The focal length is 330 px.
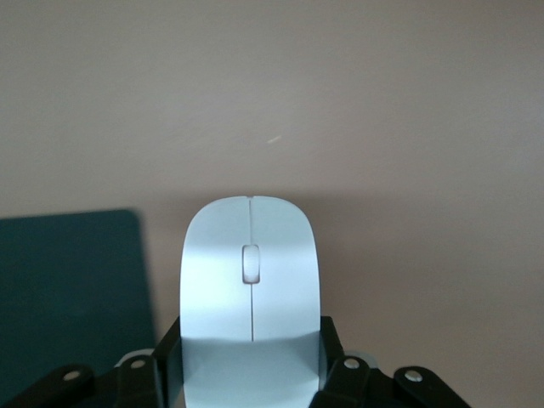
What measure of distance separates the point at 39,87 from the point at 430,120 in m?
0.316

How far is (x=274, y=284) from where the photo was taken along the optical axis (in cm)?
13.3

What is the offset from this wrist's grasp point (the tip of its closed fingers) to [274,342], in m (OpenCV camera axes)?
(0.010, -0.007, -0.031)

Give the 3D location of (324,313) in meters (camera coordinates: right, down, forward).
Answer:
(0.045, 0.095, 0.297)

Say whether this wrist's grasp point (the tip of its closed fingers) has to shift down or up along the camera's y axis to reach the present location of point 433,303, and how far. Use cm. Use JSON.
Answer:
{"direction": "down", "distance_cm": 2.7}

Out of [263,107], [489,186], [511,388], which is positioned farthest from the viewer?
[511,388]

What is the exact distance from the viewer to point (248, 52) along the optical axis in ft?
0.852

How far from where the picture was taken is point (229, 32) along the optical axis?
25.7cm

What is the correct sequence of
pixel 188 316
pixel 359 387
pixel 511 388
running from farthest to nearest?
pixel 511 388 > pixel 188 316 > pixel 359 387

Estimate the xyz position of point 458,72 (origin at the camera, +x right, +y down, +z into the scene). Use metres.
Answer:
(0.154, -0.113, 0.273)

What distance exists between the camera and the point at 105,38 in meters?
0.251

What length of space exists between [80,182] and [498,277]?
378 mm

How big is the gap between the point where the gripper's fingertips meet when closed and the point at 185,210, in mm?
141

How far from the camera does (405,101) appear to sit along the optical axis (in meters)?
0.274

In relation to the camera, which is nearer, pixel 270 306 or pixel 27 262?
pixel 270 306

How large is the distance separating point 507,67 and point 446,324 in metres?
0.232

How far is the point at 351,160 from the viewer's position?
278 mm

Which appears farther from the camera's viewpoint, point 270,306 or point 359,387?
point 270,306

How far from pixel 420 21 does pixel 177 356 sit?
295 millimetres

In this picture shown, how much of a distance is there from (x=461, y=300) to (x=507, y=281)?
46 millimetres

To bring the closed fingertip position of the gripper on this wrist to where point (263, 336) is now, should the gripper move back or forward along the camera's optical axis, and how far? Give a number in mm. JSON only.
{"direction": "back", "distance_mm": 32}

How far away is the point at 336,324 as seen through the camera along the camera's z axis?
0.983 feet

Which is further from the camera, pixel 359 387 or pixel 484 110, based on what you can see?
pixel 484 110

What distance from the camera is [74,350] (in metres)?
0.286

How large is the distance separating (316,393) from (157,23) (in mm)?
272

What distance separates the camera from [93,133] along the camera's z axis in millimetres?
260

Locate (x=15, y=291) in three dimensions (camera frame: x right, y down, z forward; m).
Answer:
(-0.218, 0.071, 0.274)
